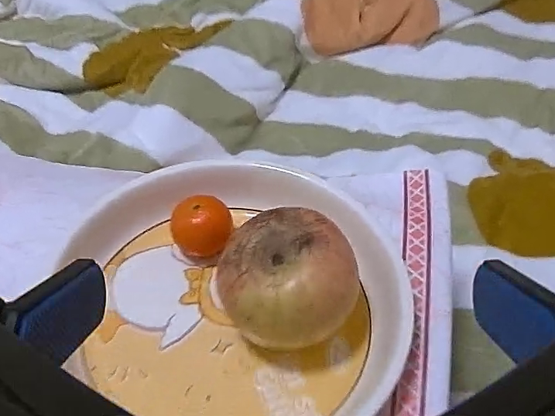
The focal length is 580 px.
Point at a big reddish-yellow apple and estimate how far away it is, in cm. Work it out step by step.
Pixel: (287, 277)
Opposite edges: (229, 322), (346, 239)
Size in the image = sqrt((346 - 229)^2 + (322 - 239)^2) = 143 px
Physical size ≈ 7.1 cm
Depth = focal length * physical size / size in the image = 580 * 7.1 / 143 = 28.8 cm
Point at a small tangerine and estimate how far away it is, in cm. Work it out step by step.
Pixel: (202, 226)
Opposite edges: (181, 254), (218, 199)
Size in the image = sqrt((218 - 181)^2 + (254 - 199)^2) = 66 px
Physical size ≈ 4.0 cm
Depth = focal length * physical size / size in the image = 580 * 4.0 / 66 = 35.2 cm
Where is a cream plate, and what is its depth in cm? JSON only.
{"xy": [115, 206], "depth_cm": 34.3}
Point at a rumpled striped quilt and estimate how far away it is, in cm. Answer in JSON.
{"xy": [278, 86], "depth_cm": 77.5}
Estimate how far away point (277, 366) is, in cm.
29.2
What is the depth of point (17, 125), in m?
0.721
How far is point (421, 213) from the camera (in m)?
0.378
